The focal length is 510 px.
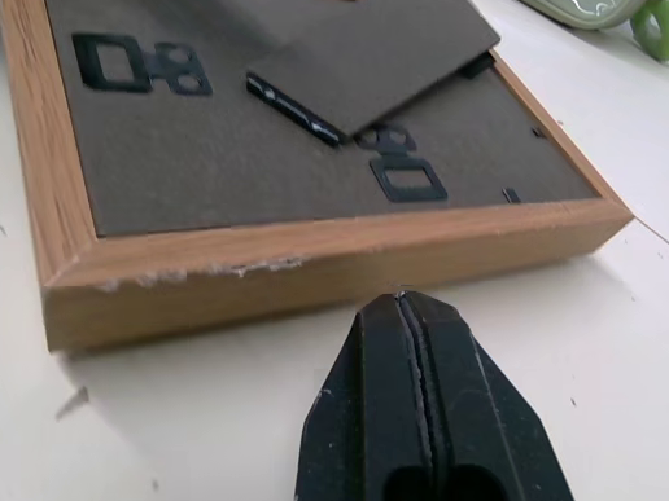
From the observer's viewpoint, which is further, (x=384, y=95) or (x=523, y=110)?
(x=523, y=110)

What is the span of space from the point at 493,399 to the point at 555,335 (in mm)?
104

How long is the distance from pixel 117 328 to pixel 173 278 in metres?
0.015

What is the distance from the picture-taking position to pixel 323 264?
4.13 inches

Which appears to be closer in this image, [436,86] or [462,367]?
[462,367]

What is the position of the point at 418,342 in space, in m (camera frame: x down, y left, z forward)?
(0.014, -0.012, 0.075)

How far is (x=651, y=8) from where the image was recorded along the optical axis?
0.466 metres

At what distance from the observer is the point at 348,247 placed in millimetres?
106

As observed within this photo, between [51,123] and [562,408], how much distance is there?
138 mm

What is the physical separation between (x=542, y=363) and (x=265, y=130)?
0.101 m

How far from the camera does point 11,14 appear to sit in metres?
0.119

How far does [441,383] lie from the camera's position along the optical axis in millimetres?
65

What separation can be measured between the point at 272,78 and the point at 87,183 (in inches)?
2.29

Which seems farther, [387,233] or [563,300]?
[563,300]

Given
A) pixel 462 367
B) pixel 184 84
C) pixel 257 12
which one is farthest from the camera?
pixel 257 12

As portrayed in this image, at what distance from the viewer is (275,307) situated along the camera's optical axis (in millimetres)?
116

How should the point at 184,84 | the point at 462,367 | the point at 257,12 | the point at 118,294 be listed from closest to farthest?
the point at 462,367 → the point at 118,294 → the point at 184,84 → the point at 257,12

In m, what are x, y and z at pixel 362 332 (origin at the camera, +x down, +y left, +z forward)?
(0.014, -0.005, 0.084)

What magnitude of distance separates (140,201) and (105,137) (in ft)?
0.061

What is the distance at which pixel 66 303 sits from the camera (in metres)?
0.088

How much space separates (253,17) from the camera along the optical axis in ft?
0.526

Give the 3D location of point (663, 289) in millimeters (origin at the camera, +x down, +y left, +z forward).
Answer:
(15, -128, 193)

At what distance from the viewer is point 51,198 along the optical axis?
8.9cm
